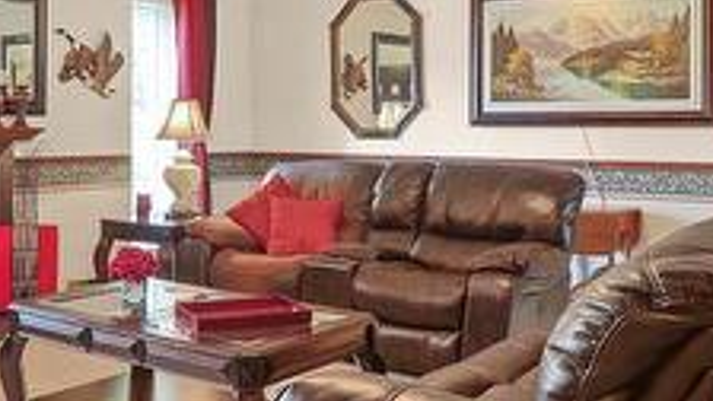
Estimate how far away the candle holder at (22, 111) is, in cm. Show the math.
Edge pixels: (21, 85), (19, 131)
True size ≈ 28.0 cm
Size in pixels = √((21 - 19)² + (131 - 85)²) = 46 px
Focal length ≈ 930 px
Depth = focal length · true size / size in pixels = 930 · 28.0 / 46 = 566.1 cm
